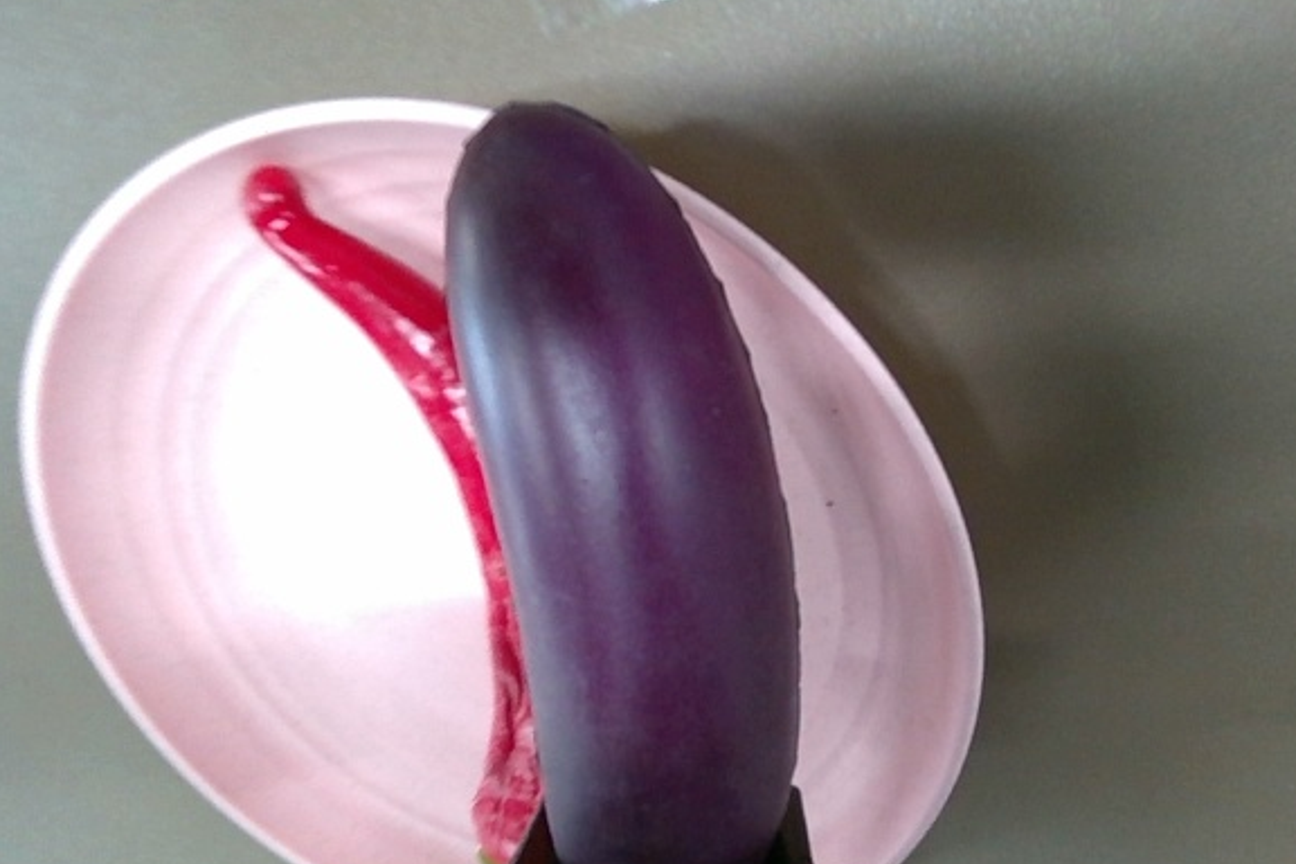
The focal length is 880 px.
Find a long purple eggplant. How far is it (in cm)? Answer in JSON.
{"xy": [624, 439], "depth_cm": 9.6}
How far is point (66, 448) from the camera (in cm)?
17.3
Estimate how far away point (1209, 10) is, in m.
0.13
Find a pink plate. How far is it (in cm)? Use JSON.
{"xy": [255, 536], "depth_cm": 19.8}
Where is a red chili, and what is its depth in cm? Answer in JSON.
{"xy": [399, 311], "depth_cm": 16.7}
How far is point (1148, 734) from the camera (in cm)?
19.2
